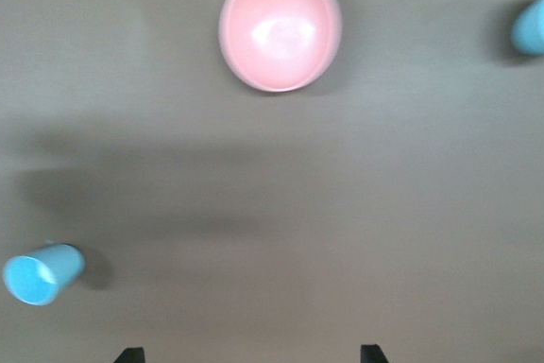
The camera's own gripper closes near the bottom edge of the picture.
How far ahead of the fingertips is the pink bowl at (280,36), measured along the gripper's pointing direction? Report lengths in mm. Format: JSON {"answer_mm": 332}
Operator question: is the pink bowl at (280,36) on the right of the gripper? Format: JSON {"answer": true}
